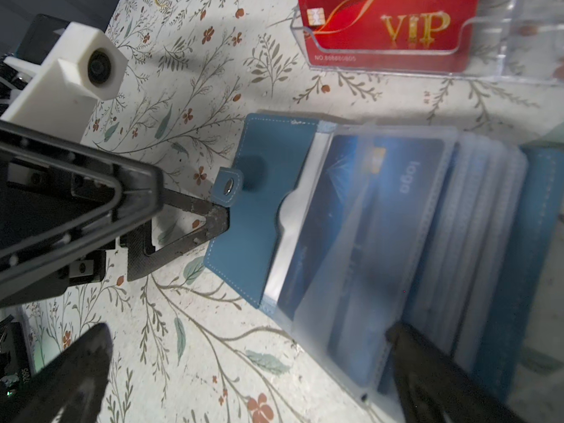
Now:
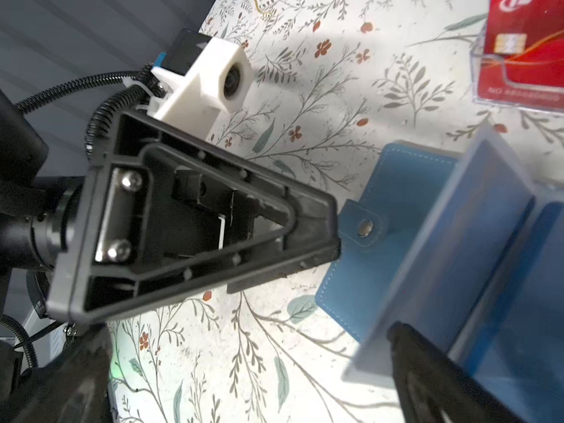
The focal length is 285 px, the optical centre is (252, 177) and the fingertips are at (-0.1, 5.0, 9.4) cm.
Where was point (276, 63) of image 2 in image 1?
[172, 52]
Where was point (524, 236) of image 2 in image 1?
[322, 170]
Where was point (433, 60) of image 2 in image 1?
[285, 37]
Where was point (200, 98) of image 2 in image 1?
[66, 88]
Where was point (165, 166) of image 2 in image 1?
out of view
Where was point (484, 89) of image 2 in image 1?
[312, 57]
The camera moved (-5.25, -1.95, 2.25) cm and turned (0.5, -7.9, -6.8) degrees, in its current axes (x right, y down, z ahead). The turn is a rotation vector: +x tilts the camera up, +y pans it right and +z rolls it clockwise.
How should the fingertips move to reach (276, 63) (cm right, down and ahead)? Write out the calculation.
In image 1: (172, 52)
Lens distortion: small
With the camera's turn undone = (172, 52) rotated by (-0.5, 7.9, 6.8) degrees = (228, 52)
Disparity in x = 228 − 276 = -48 px
Pixels from centre = 228 − 252 = -24 px
Depth = (focal length × move right − pixels from centre × move ahead) ÷ disparity = (285 × (-5.25) − (-24) × 2.25) ÷ (-48) = (-1496.25 − (-54)) ÷ (-48) = -1442.25 ÷ (-48) = 30.0 cm
Right of the camera ≈ 2.6 cm
Down from the camera ≈ -11.3 cm
From the fingertips = (right, down, depth) − fingertips = (2.6, -11.3, 30.0) − (-0.1, 5.0, 9.4) = (2.7, -16.3, 20.6) cm
Between the fingers? no
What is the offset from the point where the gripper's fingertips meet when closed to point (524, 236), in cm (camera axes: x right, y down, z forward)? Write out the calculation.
In image 1: (322, 170)
Lens distortion: small
With the camera's turn undone = (322, 170) rotated by (-0.5, 7.9, 6.8) degrees = (366, 183)
Disparity in x = 366 − 524 = -158 px
Pixels from centre = 366 − 252 = 114 px
Depth = (focal length × move right − pixels from centre × move ahead) ÷ disparity = (285 × (-5.25) − 114 × 2.25) ÷ (-158) = (-1496.25 − 256.5) ÷ (-158) = -1752.75 ÷ (-158) = 11.1 cm
Right of the camera = (x − centre x) × depth ÷ focal length = (524 − 252) × 11.1 ÷ 285 = 10.6 cm
Down from the camera = (y − centre y) × depth ÷ focal length = (236 − 177) × 11.1 ÷ 285 = 2.3 cm
From the fingertips = (right, down, depth) − fingertips = (10.6, 2.3, 11.1) − (-0.1, 5.0, 9.4) = (10.7, -2.7, 1.7) cm
Between the fingers? no
